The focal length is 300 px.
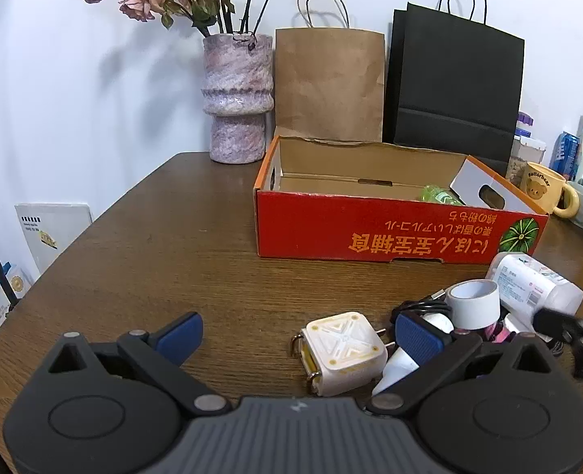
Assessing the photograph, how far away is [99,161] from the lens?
0.673 metres

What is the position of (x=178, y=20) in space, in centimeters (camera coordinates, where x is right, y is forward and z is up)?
(-24.5, 49.5, 46.3)

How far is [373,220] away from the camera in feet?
0.867

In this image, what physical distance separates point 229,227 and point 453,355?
0.298 m

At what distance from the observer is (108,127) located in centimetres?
62.5

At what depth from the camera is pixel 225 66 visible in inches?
17.20

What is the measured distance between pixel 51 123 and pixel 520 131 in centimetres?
115.9

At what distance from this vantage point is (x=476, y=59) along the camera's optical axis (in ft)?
1.299

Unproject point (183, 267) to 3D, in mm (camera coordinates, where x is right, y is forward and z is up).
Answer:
(-104, 278, -29)

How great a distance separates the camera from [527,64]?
455 millimetres

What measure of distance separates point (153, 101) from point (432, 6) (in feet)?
2.104

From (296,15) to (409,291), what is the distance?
1.791ft

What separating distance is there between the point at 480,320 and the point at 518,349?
0.146 metres

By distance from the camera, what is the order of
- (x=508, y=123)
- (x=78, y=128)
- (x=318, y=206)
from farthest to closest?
(x=78, y=128) > (x=508, y=123) > (x=318, y=206)

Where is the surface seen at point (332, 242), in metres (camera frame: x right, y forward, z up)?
(0.038, 0.280, -0.005)

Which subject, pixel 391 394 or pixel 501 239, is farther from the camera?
pixel 501 239

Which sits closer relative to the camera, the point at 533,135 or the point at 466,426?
the point at 466,426

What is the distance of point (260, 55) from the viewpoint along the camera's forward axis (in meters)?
0.447

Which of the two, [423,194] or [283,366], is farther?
[423,194]

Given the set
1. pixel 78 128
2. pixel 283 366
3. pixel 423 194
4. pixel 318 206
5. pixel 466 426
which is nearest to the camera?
pixel 466 426

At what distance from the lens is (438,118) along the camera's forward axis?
1.518ft

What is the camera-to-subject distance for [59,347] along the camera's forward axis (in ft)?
0.229

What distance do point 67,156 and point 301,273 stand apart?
2.634 ft
